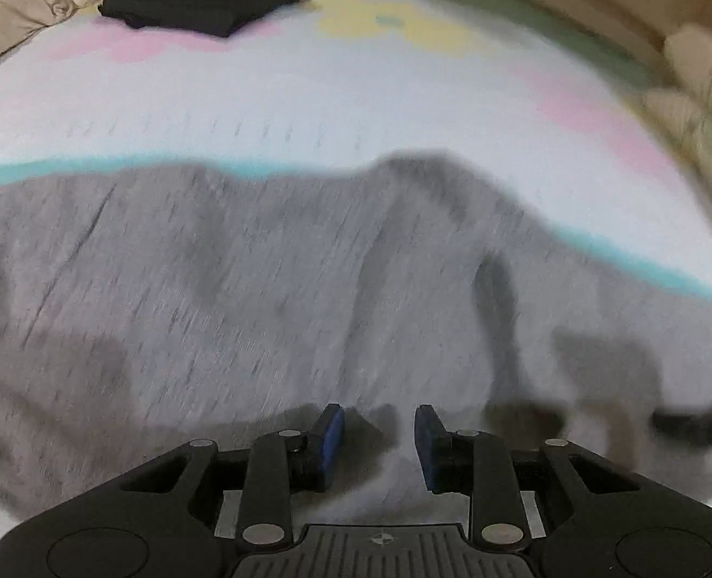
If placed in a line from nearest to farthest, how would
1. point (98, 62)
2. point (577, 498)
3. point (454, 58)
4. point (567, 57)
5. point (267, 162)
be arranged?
point (577, 498) < point (267, 162) < point (98, 62) < point (454, 58) < point (567, 57)

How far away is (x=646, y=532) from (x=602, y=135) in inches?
24.05

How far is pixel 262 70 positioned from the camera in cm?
37.5

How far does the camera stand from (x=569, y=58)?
0.737 metres

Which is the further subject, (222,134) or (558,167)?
(558,167)

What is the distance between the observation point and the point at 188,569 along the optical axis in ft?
0.158

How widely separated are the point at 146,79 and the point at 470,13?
2.328 feet

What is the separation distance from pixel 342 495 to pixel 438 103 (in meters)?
0.393

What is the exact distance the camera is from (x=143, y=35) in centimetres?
40.8

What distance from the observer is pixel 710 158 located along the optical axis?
529 millimetres

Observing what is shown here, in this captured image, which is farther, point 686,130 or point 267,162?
point 686,130

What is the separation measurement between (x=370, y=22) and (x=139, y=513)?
65.6 cm

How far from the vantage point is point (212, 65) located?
0.368m

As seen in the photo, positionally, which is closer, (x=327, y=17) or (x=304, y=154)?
(x=304, y=154)

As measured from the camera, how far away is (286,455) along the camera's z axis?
0.093 meters

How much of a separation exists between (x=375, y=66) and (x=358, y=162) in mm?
205

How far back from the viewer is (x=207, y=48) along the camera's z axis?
394 mm

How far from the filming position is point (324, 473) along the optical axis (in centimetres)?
9.6

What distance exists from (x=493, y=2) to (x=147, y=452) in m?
1.177

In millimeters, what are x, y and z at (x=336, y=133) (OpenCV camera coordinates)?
(-18, -132, 326)

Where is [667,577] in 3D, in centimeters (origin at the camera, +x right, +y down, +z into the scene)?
(4.7, 4.3, 3.6)

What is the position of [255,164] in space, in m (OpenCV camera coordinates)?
(-0.074, -0.092, 0.283)

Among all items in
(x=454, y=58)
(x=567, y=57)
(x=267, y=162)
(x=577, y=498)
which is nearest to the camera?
(x=577, y=498)
